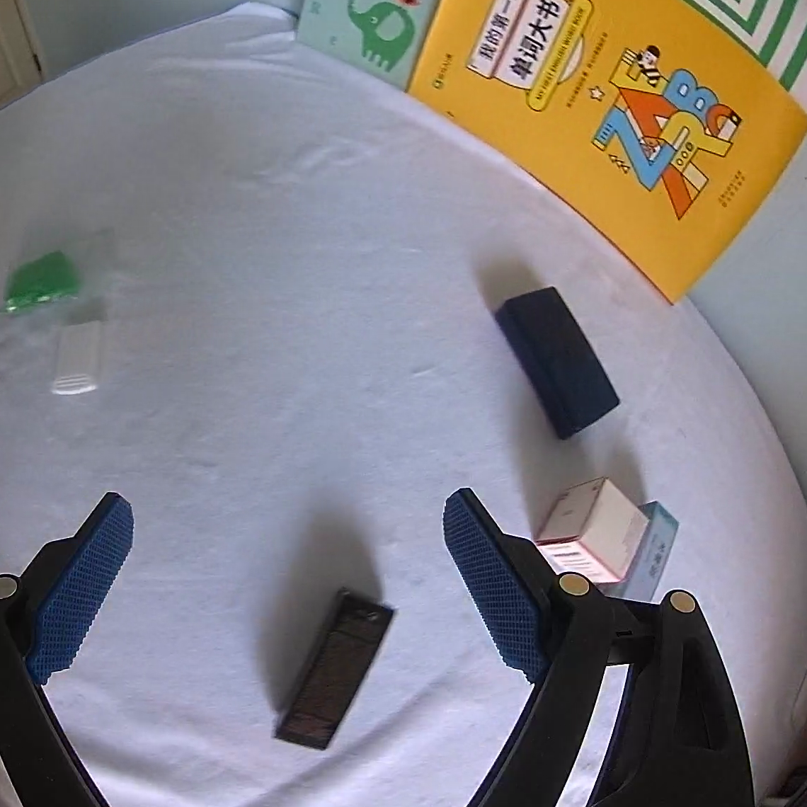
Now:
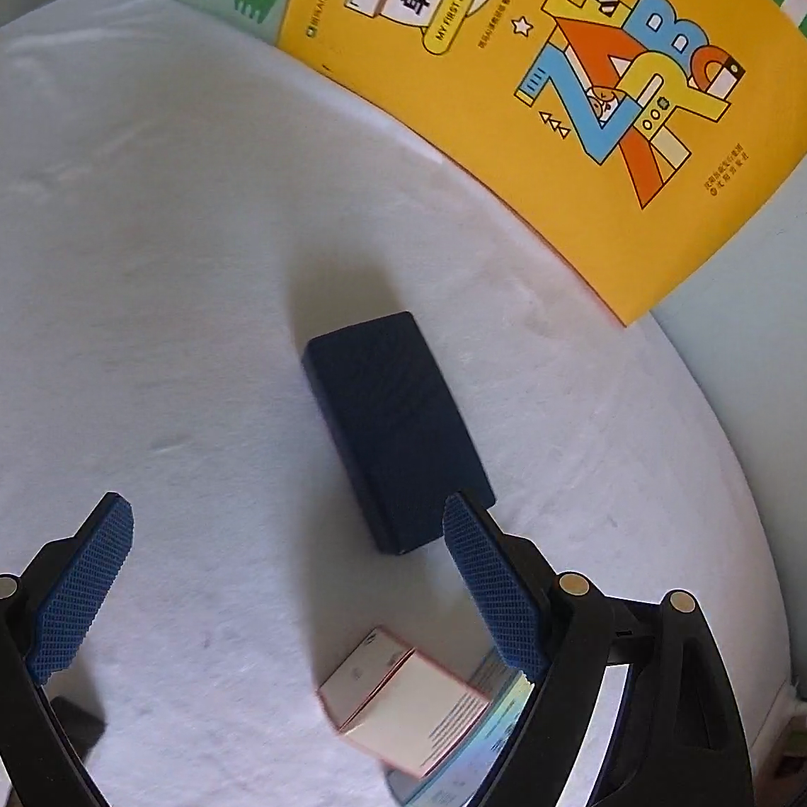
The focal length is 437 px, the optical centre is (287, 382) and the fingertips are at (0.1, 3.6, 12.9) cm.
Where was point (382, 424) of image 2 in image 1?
[560, 355]
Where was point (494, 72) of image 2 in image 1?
[577, 125]
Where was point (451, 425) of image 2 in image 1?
[591, 359]
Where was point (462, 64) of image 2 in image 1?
[555, 119]
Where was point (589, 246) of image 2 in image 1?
[644, 248]
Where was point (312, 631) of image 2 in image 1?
[527, 496]
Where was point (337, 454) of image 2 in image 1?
[526, 376]
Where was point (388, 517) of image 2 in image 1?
[570, 414]
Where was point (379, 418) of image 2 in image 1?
[555, 348]
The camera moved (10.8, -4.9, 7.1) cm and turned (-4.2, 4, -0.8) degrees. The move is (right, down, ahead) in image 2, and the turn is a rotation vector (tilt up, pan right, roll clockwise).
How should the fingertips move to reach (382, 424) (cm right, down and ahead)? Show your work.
Same point in image 1: (560, 355)
Lens distortion: too large to triangulate
Estimated depth ≈ 16.1 cm
Right of the camera = (x − centre x) × depth ÷ focal length = (382 − 287) × 16.1 ÷ 437 = 3.5 cm
Down from the camera = (y − centre y) × depth ÷ focal length = (424 − 382) × 16.1 ÷ 437 = 1.5 cm
Offset = (right, down, depth) − fingertips = (3.5, 1.5, 16.1) − (0.1, 3.6, 12.9) = (3.4, -2.1, 3.2) cm
Is that point where the fingertips would close? no
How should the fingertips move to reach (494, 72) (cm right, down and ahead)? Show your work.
Same point in image 1: (577, 125)
Lens distortion: too large to triangulate
Estimated depth ≈ 18.6 cm
Right of the camera ≈ 12.2 cm
Down from the camera ≈ -18.2 cm
Offset = (right, down, depth) − fingertips = (12.2, -18.2, 18.6) − (0.1, 3.6, 12.9) = (12.1, -21.8, 5.7) cm
Is that point where the fingertips would close? no
